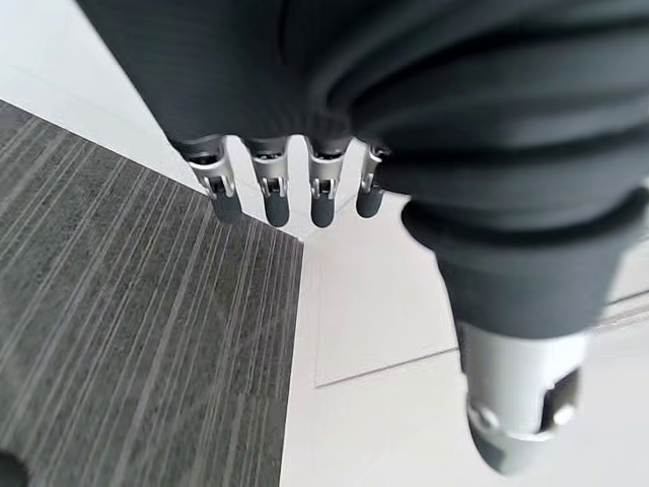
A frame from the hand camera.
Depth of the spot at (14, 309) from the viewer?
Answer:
47.0 centimetres
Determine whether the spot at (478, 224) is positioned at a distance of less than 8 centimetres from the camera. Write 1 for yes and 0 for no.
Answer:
1
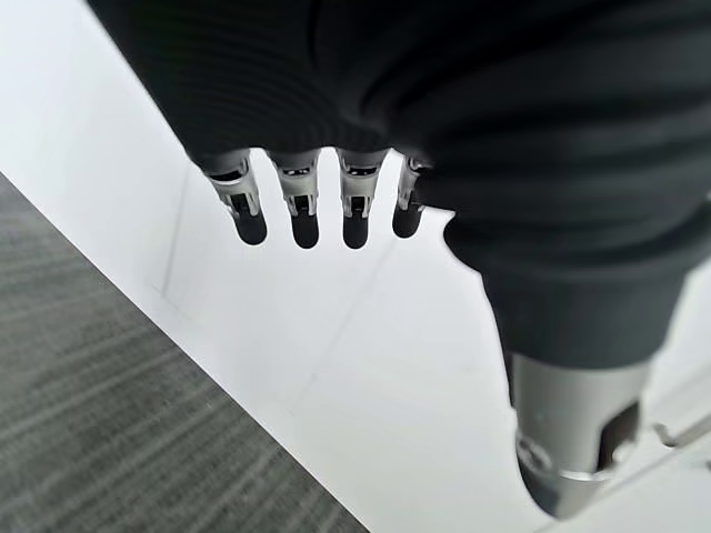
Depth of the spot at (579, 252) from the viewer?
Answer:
5.7 centimetres
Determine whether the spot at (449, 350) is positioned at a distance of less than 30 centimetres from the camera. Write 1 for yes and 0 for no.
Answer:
0
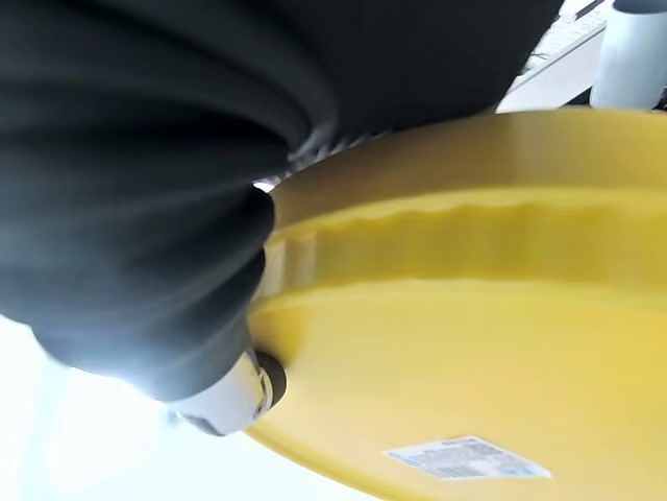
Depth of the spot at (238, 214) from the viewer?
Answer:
6.8 centimetres
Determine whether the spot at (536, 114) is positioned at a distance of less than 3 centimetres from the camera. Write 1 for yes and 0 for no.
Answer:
0
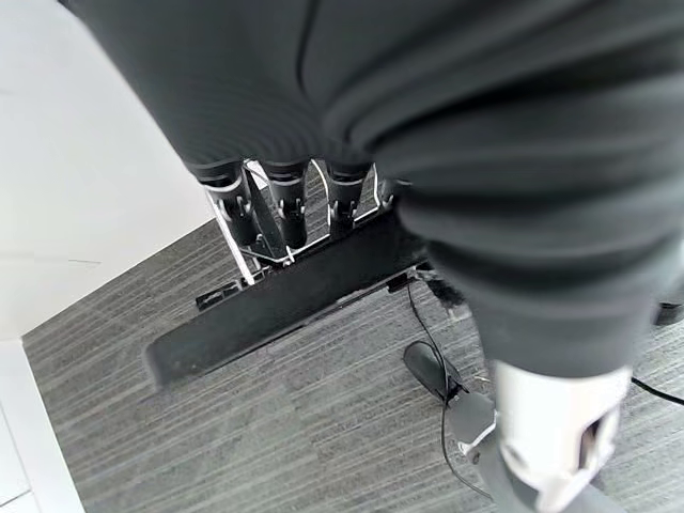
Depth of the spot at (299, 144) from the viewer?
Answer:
8.5 centimetres
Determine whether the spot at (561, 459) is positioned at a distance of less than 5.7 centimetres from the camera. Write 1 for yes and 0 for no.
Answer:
0
